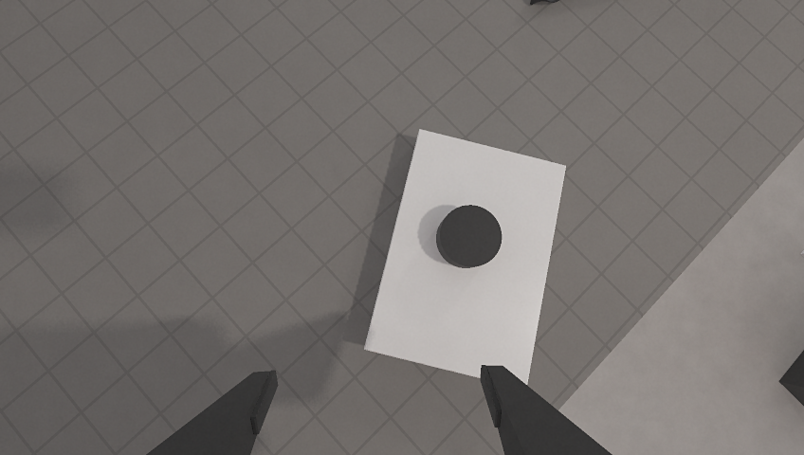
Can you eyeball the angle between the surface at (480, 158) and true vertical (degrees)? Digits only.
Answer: 90
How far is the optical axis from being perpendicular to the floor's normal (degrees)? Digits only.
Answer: 81
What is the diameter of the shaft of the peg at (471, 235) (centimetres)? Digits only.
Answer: 3
